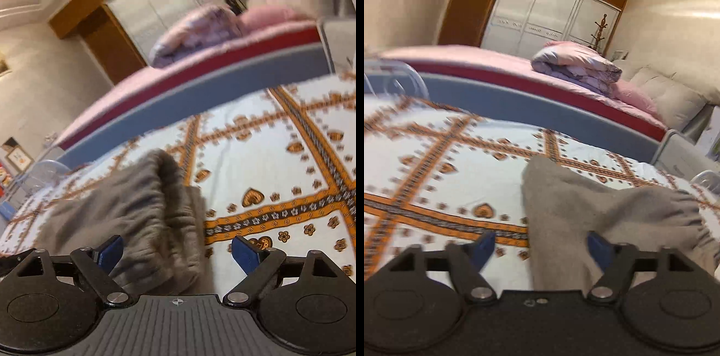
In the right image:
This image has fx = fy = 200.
1. How far is point x=393, y=179 located from the patterned bedsheet at x=438, y=178?
About 61 mm
2. the camera and the patterned bedsheet at x=438, y=178 more than 120 mm apart? (Y/N)
Y
3. Between point x=537, y=48 and point x=598, y=112, which is further from where the shot was taken?
Point x=537, y=48
